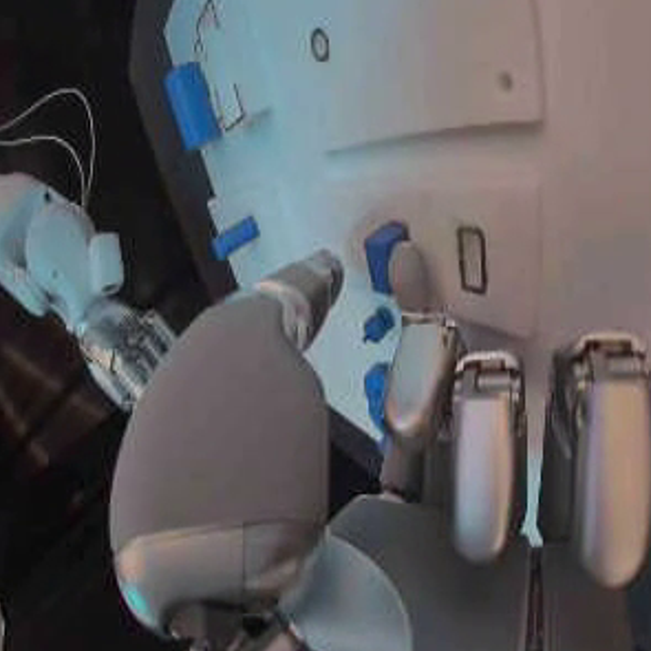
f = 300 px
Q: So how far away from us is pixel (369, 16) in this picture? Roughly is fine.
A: 9 cm
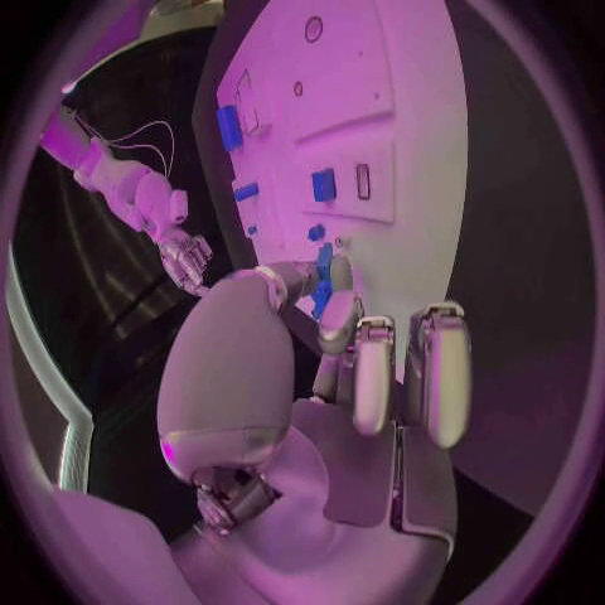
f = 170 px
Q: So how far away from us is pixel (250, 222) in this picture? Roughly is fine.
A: 33 cm
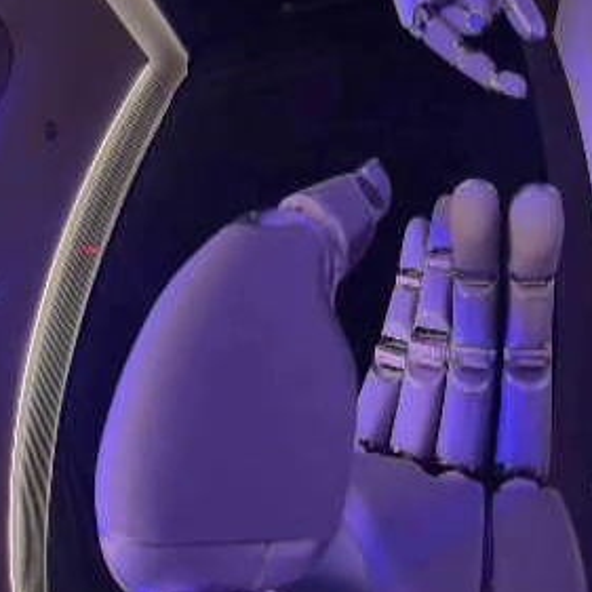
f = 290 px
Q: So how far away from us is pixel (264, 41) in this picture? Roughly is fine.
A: 122 cm
